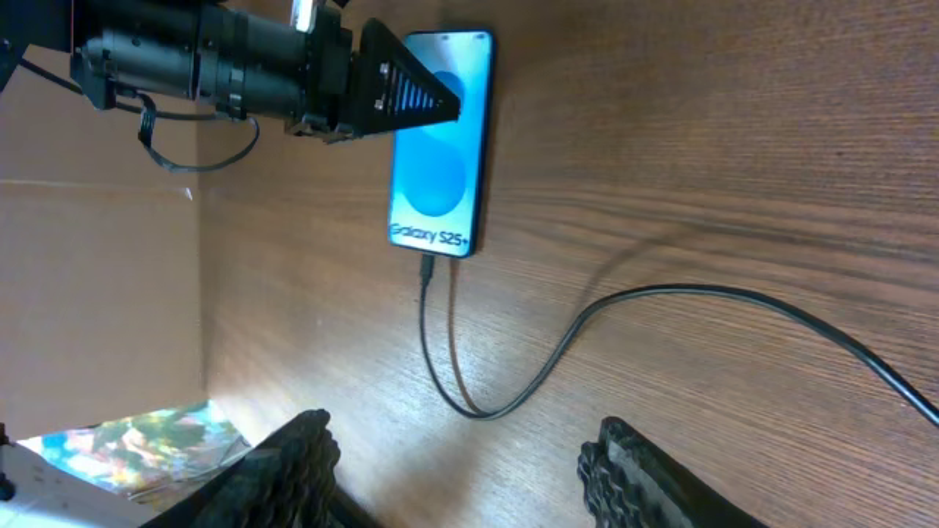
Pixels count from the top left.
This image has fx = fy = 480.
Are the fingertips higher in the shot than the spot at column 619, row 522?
yes
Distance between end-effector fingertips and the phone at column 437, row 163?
28.5 centimeters
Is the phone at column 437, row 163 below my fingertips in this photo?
no
